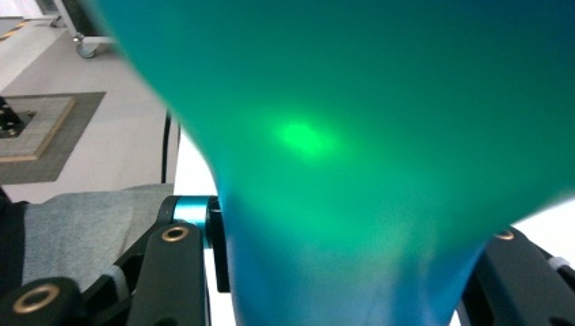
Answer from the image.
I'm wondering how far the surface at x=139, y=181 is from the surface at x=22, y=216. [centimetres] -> Around 84.4 centimetres.
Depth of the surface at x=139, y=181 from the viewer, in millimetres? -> Estimated at 1076 millimetres.
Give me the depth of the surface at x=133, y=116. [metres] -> About 1.353 metres from the camera.
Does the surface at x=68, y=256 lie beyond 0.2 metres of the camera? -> yes
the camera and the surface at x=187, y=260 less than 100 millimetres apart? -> yes
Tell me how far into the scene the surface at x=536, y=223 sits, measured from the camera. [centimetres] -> The surface at x=536, y=223 sits about 22.0 centimetres away.
